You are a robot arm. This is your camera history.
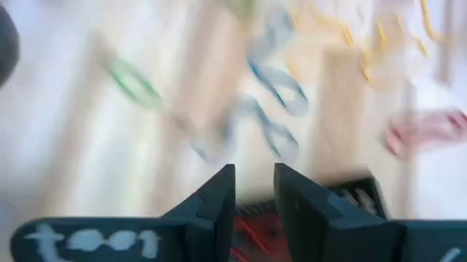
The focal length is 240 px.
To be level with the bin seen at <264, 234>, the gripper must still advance 0.089 m.
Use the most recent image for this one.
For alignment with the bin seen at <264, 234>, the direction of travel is right.
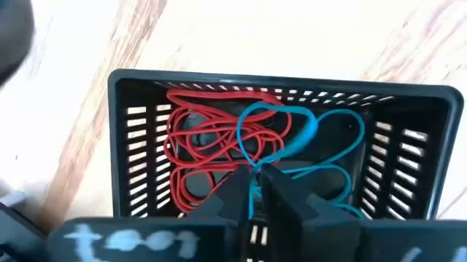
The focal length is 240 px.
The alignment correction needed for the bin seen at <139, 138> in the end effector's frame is 0.066 m left and 0.005 m up.
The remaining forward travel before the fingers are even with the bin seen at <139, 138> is 0.033 m.
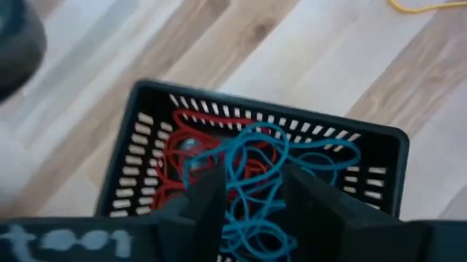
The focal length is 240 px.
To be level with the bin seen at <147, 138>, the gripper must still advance 0.048 m.
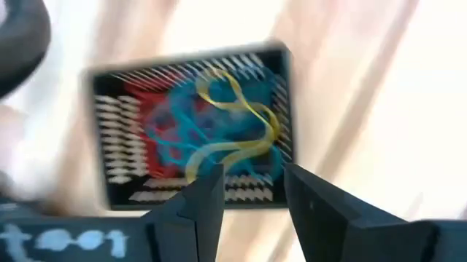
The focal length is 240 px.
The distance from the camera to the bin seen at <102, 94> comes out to 0.189 m.
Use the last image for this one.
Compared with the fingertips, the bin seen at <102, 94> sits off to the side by 0.117 m left.
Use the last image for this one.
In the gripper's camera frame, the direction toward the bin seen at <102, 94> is up.
